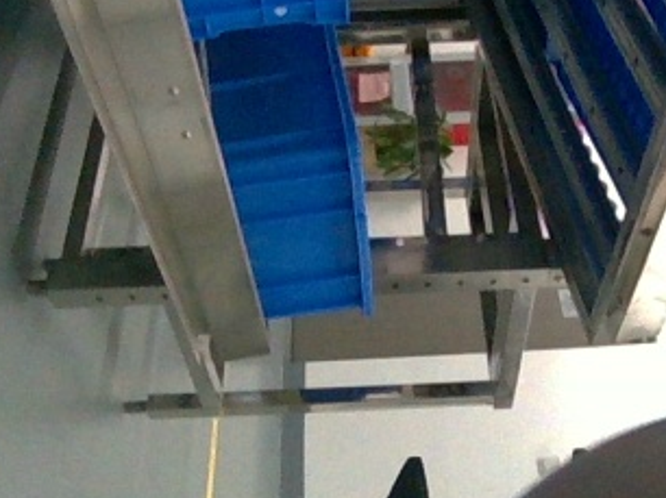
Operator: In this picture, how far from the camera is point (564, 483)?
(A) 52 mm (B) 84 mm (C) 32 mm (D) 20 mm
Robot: (B)
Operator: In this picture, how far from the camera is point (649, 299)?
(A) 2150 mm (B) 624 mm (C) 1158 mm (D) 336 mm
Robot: (C)
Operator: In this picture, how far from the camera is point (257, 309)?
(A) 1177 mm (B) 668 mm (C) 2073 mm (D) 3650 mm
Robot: (A)
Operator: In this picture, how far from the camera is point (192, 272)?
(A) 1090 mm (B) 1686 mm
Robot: (A)
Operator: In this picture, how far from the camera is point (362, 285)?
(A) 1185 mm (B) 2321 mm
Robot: (A)
